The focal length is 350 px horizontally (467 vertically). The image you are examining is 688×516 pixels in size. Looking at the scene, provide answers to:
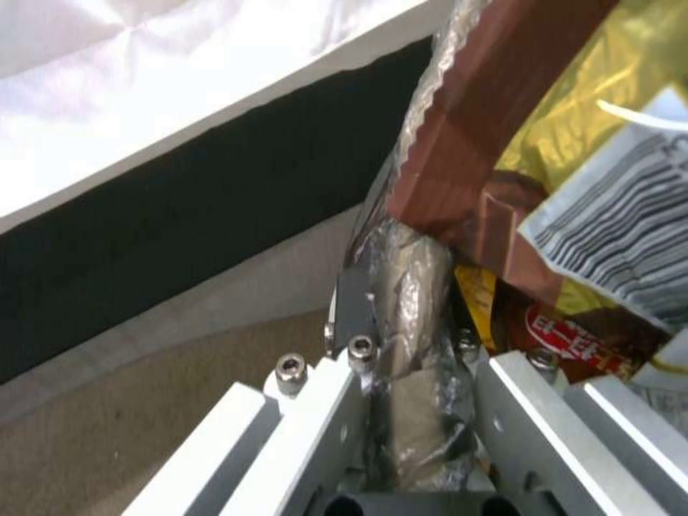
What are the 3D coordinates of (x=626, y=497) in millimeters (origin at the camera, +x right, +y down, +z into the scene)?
(45, 28, 55)

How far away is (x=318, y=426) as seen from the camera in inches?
2.73

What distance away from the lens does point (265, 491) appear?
0.06 m

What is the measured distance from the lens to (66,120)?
7.47 inches

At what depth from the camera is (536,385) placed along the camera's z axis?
76 millimetres

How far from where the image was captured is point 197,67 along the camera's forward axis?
20.4 cm

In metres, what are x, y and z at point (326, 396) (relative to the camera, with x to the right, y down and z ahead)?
(-0.003, 0.022, 0.076)

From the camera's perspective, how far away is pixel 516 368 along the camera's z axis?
0.265 ft

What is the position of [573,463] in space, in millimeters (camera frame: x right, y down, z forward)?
(40, 26, 60)

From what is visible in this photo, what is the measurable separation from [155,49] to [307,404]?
7.60 inches

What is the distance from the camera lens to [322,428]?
0.227 feet

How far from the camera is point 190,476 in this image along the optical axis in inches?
2.44

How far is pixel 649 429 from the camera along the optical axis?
0.07m
